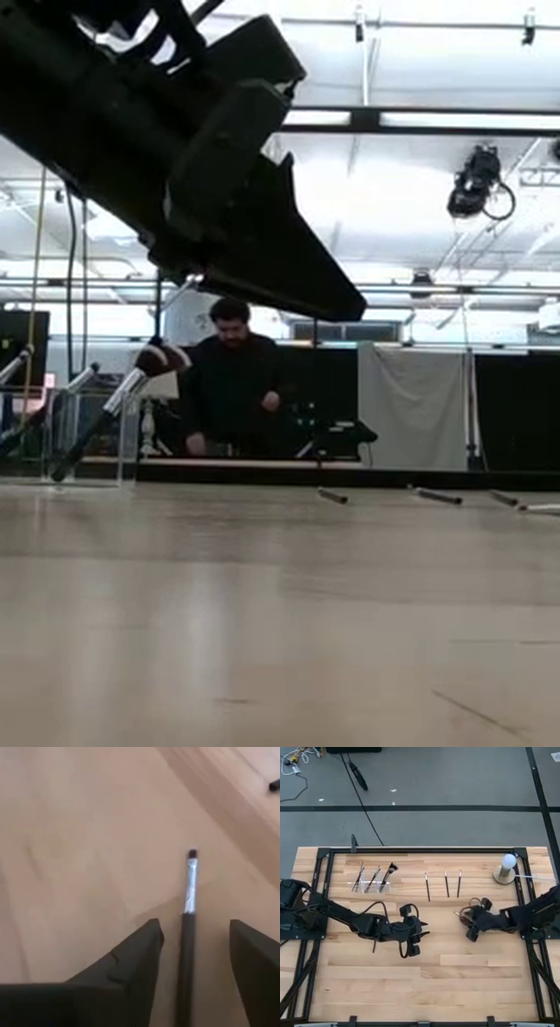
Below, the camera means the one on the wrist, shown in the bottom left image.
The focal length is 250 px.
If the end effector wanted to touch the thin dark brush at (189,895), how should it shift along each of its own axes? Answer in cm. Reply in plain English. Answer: About 0.3 cm to the left, 1.7 cm up and 0.0 cm back.
